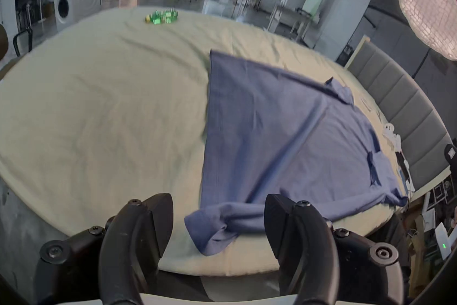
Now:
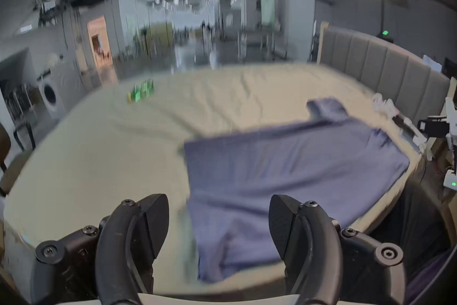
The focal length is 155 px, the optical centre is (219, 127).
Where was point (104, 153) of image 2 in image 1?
[98, 63]
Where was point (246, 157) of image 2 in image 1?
[266, 116]
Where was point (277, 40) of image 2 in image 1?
[310, 31]
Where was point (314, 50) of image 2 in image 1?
[342, 58]
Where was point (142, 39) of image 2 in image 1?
out of view
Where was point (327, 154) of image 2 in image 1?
[342, 151]
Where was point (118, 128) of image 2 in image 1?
[124, 42]
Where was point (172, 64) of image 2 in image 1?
[197, 13]
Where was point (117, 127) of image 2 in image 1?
[124, 41]
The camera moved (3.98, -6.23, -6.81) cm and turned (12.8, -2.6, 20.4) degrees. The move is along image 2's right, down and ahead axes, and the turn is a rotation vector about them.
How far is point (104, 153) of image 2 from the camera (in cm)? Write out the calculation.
Match in image 1: (98, 63)
Lens distortion: too large to triangulate
Depth: about 38.7 cm
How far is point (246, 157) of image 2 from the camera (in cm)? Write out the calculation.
Match in image 1: (266, 116)
Lens distortion: small
Without the rotation = (266, 116) rotated by (-12.8, 2.6, -20.4) degrees = (273, 133)
Disparity in x = 273 - 246 = 27 px
Pixels from centre = 273 - 219 = 54 px
Depth = (focal length * move right - pixels from centre * move ahead) / disparity = (155 * 3.98 - 54 * (-6.81)) / 27 = (616.9 - (-367.74)) / 27 = 984.64 / 27 = 36.5 cm
